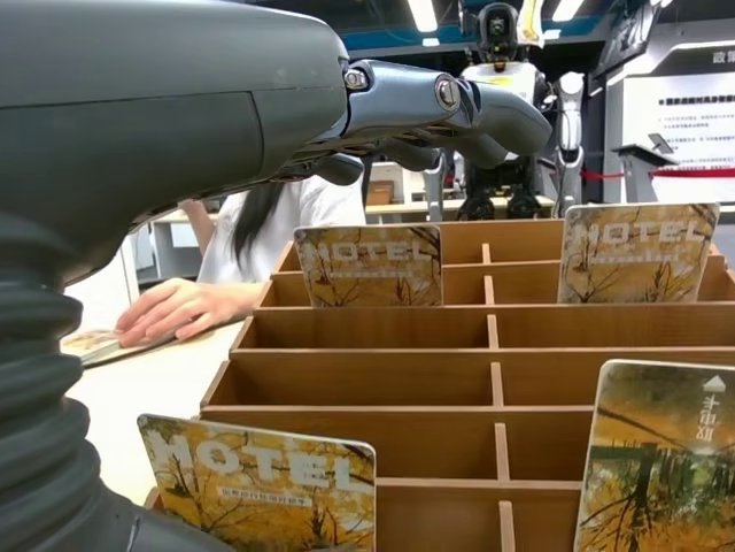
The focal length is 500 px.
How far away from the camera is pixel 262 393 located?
0.182m

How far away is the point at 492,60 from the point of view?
77.41 inches

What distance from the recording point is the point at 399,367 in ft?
0.559

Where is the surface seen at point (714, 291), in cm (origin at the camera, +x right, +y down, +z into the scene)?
(13.8, 0.6, 18.4)

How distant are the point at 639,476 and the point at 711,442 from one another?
19 mm

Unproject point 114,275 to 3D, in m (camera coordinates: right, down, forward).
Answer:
(-0.283, -0.001, 0.584)

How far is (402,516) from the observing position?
5.17 inches

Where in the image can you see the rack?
[498, 344]

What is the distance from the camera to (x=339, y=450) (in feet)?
0.335

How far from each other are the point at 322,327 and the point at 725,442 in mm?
136

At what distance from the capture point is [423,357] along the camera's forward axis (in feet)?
0.553

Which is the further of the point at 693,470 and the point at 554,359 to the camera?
the point at 554,359

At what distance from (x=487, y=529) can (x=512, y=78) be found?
200.2cm

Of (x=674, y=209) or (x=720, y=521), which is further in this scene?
(x=674, y=209)

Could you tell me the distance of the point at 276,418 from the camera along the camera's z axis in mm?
157

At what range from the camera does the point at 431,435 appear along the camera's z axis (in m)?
0.149

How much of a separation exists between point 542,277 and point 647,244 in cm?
4.3
